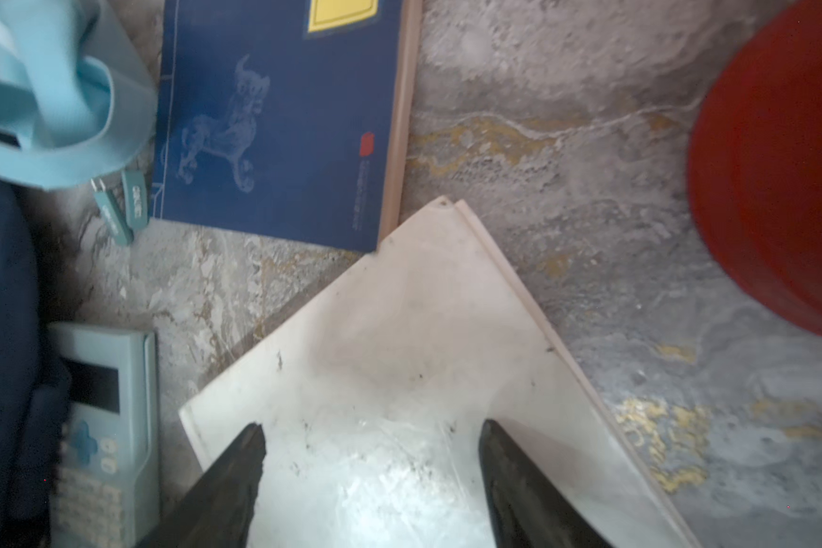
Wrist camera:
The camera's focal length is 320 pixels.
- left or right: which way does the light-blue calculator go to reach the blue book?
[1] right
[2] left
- 1
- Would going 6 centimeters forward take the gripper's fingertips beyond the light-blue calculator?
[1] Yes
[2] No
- 1
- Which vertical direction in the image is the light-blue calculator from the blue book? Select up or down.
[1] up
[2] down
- 2
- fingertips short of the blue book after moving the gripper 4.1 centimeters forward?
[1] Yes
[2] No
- 1
